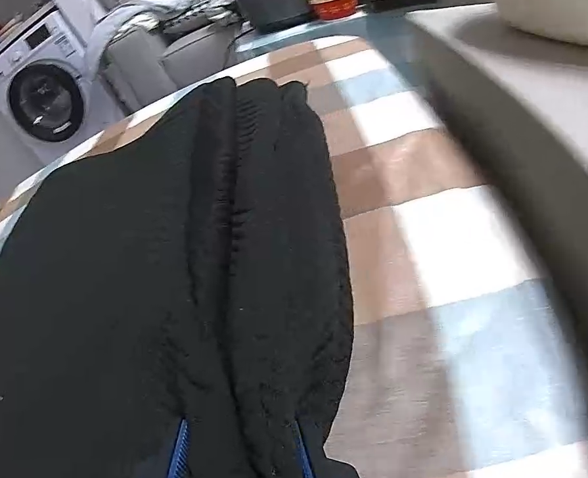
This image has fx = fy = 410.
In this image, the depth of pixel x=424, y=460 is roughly 115 mm.
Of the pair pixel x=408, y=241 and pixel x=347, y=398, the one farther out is pixel x=408, y=241.
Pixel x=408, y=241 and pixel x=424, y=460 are 106 mm apart.
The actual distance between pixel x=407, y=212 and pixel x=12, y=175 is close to 2996 mm.
